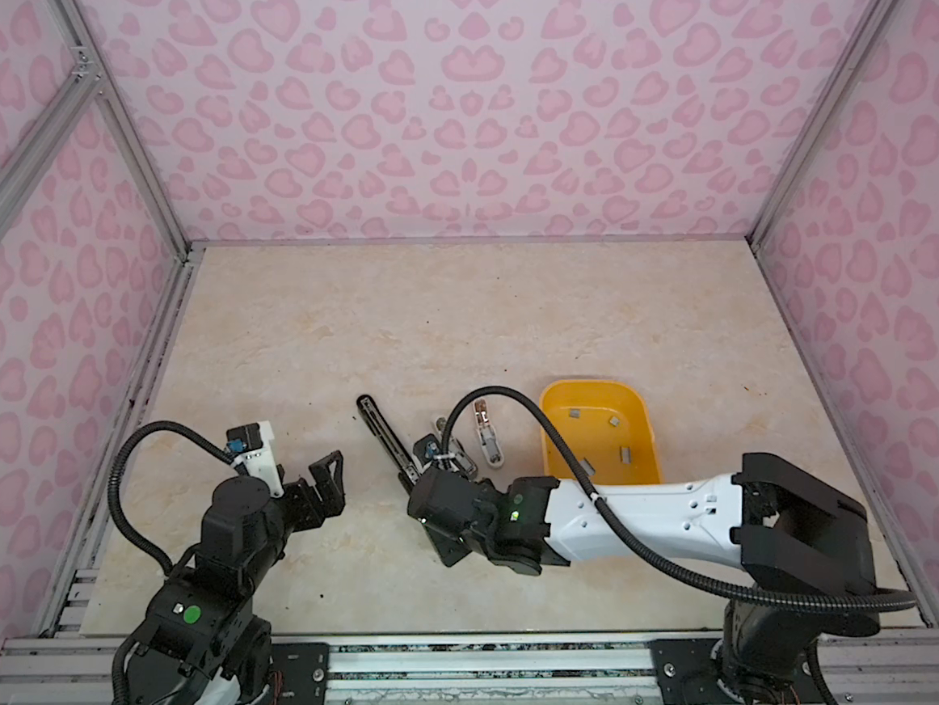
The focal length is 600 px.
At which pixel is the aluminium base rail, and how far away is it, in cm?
(899, 684), 74.5 cm
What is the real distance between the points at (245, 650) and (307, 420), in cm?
38.3
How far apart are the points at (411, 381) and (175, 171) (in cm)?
59.5
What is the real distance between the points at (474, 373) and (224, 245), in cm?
59.7
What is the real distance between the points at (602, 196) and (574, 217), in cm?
7.1
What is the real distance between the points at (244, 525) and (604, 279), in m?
0.819
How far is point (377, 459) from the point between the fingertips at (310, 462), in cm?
14.9
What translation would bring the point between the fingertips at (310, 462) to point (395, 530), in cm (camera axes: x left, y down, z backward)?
-11.0, 11.4, -5.5
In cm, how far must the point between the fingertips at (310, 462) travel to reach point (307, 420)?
17.7
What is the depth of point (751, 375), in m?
1.033
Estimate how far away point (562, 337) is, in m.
1.084
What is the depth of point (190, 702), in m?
0.546
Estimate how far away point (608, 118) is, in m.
1.065
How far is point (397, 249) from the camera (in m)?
1.227
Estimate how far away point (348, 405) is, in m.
0.999
